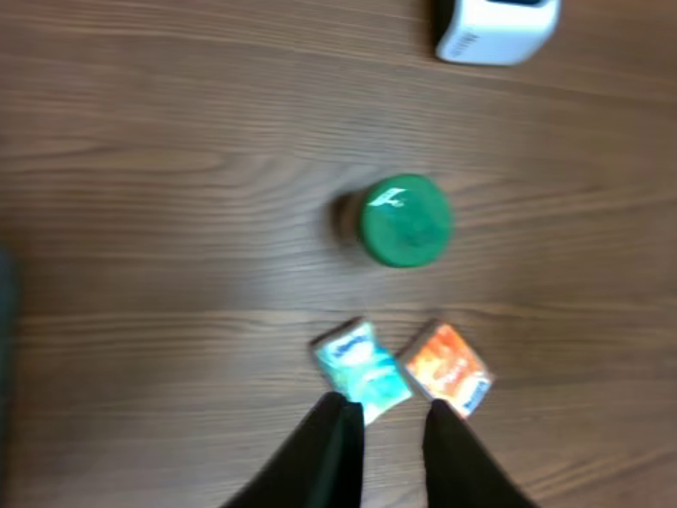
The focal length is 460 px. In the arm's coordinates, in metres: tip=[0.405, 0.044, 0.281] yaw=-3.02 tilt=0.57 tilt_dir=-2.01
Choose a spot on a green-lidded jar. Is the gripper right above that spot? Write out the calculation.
Green-lidded jar: at (402, 218)
Going straight down, the gripper lands at: (270, 300)
Gap right in the image ≈ 0.081 m
Gap up in the image ≈ 0.062 m
Image right, in the arm's axes = (cos(yaw), sin(yaw)) = (cos(-3.02), sin(-3.02)) = (-0.993, -0.121)
Image up, in the arm's axes = (-sin(yaw), cos(yaw)) = (0.121, -0.993)
Move = gap right × image right + gap up × image up = 0.081 × (-0.993, -0.121) + 0.062 × (0.121, -0.993) = (-0.073, -0.071) m
Goal = tip + move = (0.405, 0.044) + (-0.073, -0.071) = (0.332, -0.027) m
Length of the move = √((-0.073)² + (-0.071)²) = 0.102 m
Lined up (within 0.02 m)? 0.102 ≥ 0.02, so no
